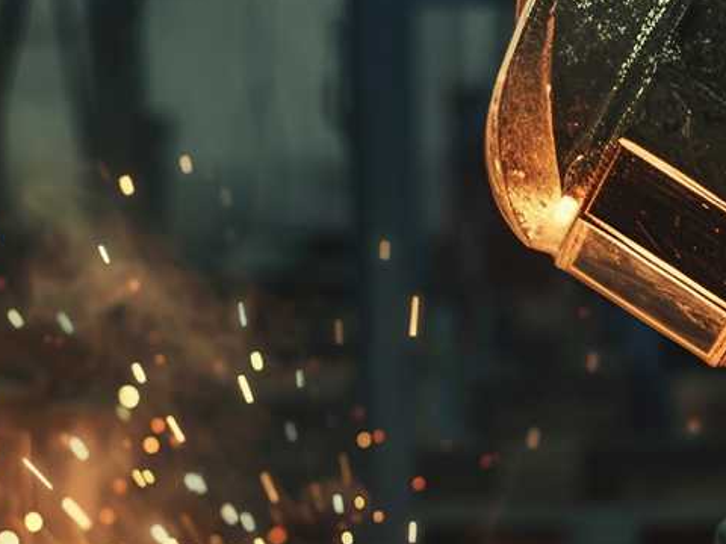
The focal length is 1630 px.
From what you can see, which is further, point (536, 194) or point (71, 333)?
point (71, 333)

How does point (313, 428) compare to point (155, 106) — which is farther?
point (155, 106)

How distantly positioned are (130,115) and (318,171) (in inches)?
43.3

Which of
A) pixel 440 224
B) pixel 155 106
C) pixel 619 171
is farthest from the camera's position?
pixel 155 106

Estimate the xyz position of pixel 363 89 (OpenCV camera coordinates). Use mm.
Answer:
(1, -545, 4885)

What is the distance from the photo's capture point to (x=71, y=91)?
808 centimetres

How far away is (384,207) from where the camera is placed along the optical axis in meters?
4.85

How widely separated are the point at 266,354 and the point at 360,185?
1.73 metres

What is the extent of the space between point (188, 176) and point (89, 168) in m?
0.96

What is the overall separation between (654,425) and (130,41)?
332cm

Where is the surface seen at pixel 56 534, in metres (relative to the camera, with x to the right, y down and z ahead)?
(-0.79, 0.68, 4.18)

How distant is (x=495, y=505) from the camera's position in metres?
5.80

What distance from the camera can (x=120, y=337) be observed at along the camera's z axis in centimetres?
510

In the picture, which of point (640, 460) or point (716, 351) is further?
point (640, 460)

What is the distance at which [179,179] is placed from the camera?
8412 mm

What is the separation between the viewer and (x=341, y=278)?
749cm

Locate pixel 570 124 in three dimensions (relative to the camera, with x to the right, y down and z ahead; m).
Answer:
(0.22, -0.15, 1.71)

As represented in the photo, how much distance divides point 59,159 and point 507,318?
254 centimetres

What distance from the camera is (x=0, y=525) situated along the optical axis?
153 inches

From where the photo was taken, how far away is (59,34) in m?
7.73

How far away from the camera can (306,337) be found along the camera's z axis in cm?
666

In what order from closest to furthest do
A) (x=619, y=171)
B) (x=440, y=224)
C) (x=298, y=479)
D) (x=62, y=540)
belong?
(x=619, y=171) < (x=62, y=540) < (x=298, y=479) < (x=440, y=224)

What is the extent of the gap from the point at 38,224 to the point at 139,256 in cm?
67
